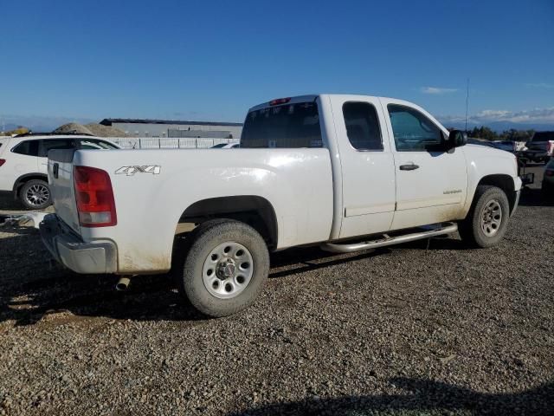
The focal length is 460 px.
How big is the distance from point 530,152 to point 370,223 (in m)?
23.6

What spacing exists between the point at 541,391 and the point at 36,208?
416 inches

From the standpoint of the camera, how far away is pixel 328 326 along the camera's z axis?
3.83 meters

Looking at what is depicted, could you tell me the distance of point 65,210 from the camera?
397 centimetres

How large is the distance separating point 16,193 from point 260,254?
860 centimetres

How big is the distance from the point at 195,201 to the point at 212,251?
46cm

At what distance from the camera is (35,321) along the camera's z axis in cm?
395

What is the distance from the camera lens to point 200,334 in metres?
3.71

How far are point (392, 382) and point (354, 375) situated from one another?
25 cm

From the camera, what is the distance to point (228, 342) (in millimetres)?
3561

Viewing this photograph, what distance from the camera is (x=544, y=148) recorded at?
2442cm

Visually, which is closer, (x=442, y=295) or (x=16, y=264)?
(x=442, y=295)

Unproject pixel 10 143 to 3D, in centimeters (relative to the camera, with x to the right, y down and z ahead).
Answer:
(-607, -147, 1043)

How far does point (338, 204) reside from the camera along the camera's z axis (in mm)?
4508

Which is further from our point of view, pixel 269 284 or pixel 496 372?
pixel 269 284

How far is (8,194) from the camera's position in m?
10.4

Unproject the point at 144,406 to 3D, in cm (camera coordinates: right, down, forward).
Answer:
(-80, 119, 274)

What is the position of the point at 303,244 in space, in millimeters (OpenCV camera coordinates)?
(260, 363, 4508)

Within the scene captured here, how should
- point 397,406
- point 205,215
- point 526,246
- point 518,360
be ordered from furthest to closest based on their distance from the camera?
point 526,246, point 205,215, point 518,360, point 397,406

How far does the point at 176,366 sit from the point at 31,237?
4940 mm

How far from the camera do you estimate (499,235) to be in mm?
6355

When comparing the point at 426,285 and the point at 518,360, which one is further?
the point at 426,285

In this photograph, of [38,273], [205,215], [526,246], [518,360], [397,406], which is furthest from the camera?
[526,246]
